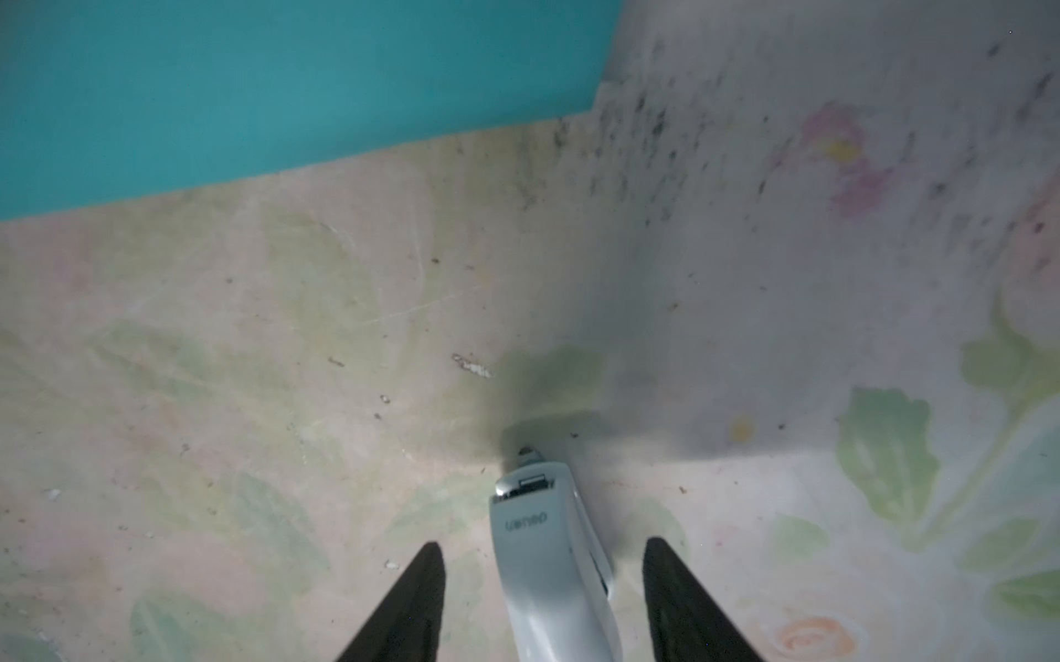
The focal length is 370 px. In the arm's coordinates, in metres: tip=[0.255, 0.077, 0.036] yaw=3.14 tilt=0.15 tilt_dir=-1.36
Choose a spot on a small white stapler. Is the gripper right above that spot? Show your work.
Small white stapler: at (550, 562)
Where the gripper would land: (537, 555)
Gap right in the picture ≈ 0.003 m
Gap up in the picture ≈ 0.004 m
Picture right, in the arm's axes = (cos(yaw), sin(yaw)) = (cos(3.14), sin(3.14)) = (-1.000, 0.002)
Picture up, in the arm's axes = (-sin(yaw), cos(yaw)) = (-0.002, -1.000)
Move = gap right × picture right + gap up × picture up = 0.003 × (-1.000, 0.002) + 0.004 × (-0.002, -1.000) = (-0.003, -0.004) m
Target = tip + move = (0.255, 0.077) + (-0.003, -0.004) = (0.252, 0.073) m
Distance to move = √((-0.003)² + (-0.004)²) = 0.005 m
Lined up (within 0.02 m)? 0.005 < 0.02, so yes
